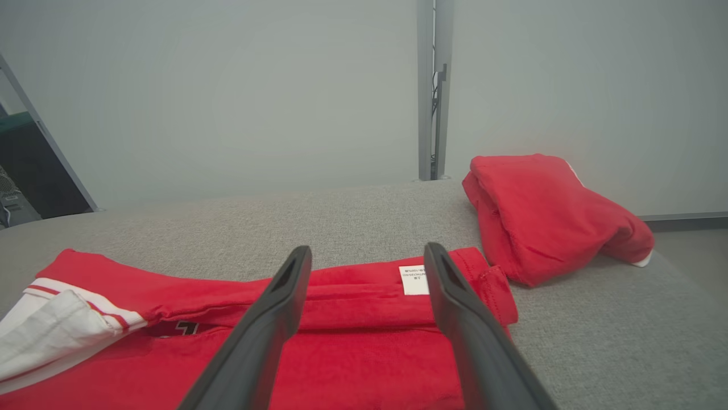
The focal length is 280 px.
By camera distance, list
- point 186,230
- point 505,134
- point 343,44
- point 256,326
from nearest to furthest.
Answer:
point 256,326 → point 186,230 → point 343,44 → point 505,134

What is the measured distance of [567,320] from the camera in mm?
210

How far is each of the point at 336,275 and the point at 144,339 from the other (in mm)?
153

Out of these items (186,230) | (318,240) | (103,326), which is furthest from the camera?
(186,230)

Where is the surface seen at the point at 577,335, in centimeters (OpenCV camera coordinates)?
(15.5, 7.8, 20.0)

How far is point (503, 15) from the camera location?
0.57m

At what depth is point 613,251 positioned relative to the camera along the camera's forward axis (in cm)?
25.3

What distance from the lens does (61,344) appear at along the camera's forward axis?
0.18 meters

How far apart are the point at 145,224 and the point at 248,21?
1.522 ft

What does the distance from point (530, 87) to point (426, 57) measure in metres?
0.25

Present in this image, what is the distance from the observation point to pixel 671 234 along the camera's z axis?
0.81m

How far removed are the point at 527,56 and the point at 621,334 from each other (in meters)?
0.64

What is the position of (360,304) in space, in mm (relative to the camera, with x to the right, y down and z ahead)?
(-2, 56, 204)

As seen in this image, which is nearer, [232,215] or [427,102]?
[232,215]

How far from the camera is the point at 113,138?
0.72m

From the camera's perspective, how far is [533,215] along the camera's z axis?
0.25m

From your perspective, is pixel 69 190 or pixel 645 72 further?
pixel 69 190

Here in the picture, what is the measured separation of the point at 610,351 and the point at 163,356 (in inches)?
12.56

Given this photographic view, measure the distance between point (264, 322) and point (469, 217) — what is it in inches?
11.92

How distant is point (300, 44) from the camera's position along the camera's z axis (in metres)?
0.60

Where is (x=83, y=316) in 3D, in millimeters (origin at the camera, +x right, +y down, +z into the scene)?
(-194, 61, 186)

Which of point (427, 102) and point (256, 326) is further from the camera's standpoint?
point (427, 102)

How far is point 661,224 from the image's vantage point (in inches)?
32.18
